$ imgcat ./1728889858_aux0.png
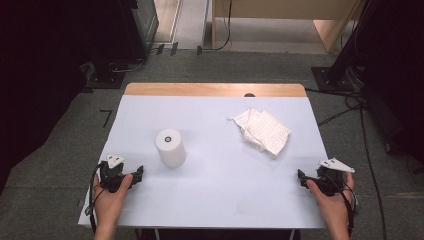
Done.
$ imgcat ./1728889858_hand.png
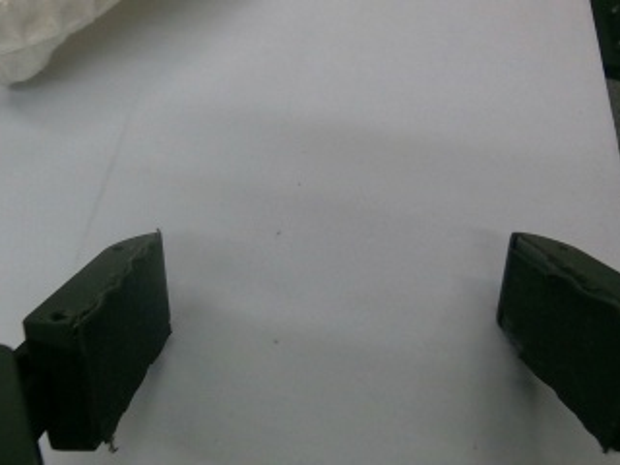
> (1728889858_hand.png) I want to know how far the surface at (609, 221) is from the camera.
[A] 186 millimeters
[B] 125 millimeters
[B]
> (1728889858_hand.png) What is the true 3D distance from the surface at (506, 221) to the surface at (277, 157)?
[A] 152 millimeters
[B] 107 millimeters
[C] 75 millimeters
[C]
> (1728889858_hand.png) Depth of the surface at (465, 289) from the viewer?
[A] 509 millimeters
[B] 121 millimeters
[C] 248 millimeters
[B]
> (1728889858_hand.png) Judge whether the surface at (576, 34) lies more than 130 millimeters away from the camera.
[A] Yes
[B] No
[A]
